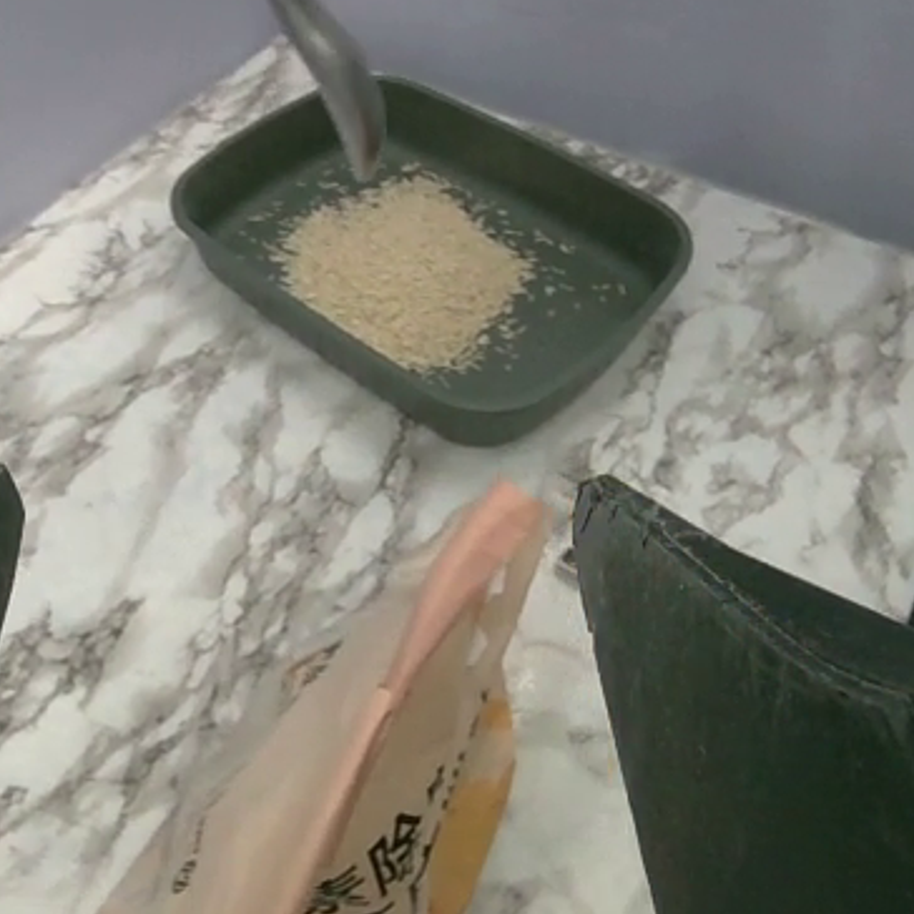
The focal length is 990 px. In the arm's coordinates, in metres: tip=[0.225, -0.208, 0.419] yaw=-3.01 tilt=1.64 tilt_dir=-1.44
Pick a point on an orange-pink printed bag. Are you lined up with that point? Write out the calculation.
Orange-pink printed bag: pixel (290, 857)
Going straight down, the gripper lands at: (331, 802)
Error right in the image ~ -0.010 m
Error up in the image ~ -0.010 m
Image right, in the arm's axes = (cos(yaw), sin(yaw)) = (cos(-3.01), sin(-3.01)) = (-0.991, -0.131)
Image up, in the arm's axes = (-sin(yaw), cos(yaw)) = (0.131, -0.991)
Move = error right * image right + error up * image up = -0.010 * (-0.991, -0.131) + (-0.010) * (0.131, -0.991) = (0.009, 0.011) m
Target = tip + move = (0.225, -0.208) + (0.009, 0.011) = (0.234, -0.197) m
Length of the move = sqrt(0.009**2 + 0.011**2) = 0.014 m
Lined up (within 0.02 m)? 0.014 < 0.02, so yes
